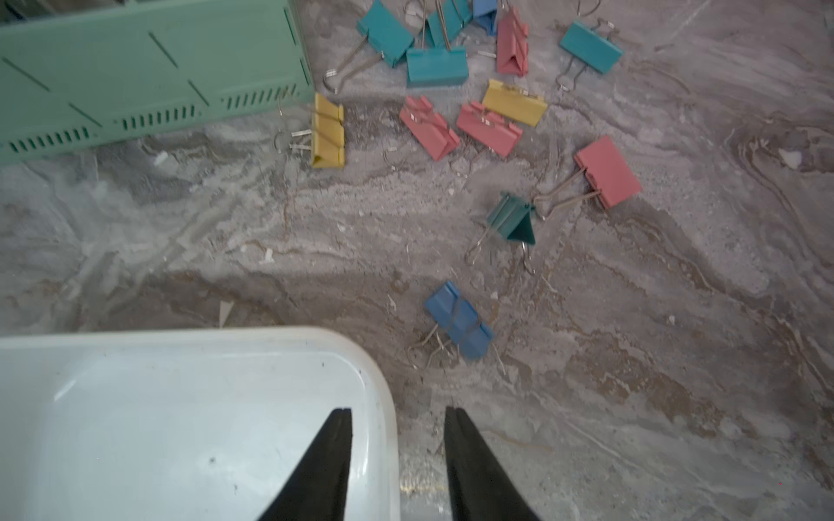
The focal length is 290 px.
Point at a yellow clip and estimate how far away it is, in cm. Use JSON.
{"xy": [508, 100], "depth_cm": 24.7}
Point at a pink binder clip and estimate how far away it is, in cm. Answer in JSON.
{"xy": [514, 31], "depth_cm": 25.6}
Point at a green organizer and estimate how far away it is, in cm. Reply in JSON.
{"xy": [149, 67], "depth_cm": 19.2}
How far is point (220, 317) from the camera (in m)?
0.21
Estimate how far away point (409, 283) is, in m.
0.23
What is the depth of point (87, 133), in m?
0.23
